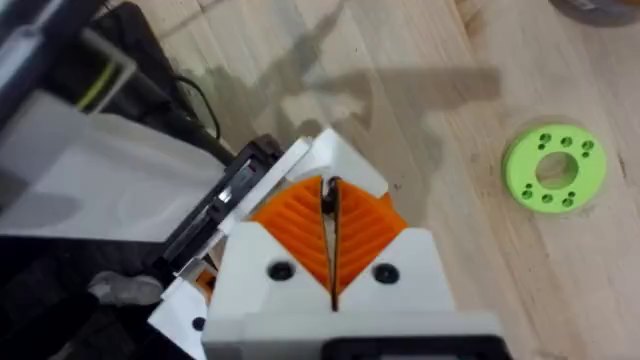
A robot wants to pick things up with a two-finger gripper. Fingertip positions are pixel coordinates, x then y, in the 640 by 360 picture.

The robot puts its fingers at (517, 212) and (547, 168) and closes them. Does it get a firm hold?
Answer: Yes

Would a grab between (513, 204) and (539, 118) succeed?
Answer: Yes

